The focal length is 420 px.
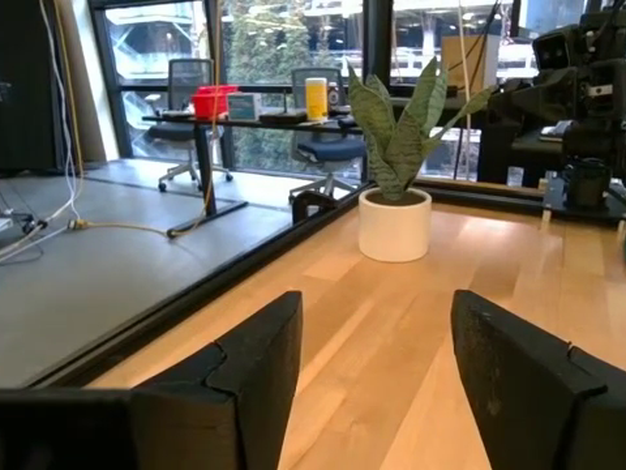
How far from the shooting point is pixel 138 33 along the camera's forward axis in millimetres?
4495

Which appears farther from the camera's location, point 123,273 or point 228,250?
point 228,250

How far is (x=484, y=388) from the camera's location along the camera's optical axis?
0.084 metres

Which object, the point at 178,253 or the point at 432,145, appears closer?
the point at 432,145

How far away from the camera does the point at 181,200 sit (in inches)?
151.35

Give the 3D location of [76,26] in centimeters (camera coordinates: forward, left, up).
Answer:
(439.7, 237.3, 209.2)

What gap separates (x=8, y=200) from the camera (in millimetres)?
3938

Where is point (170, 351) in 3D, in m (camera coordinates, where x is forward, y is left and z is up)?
(0.387, 0.128, -0.105)

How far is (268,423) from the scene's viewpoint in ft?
0.248

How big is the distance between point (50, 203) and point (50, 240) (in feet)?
3.286

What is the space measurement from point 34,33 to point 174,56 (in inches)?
45.84

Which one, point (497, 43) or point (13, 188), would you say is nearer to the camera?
point (497, 43)

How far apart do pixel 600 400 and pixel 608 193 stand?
29.29 inches

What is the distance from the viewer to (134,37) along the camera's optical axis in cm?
453.1

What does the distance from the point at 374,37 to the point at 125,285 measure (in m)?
1.978

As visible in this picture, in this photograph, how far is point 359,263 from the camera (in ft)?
1.778

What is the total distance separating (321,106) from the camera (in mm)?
2367

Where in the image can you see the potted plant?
(393, 221)
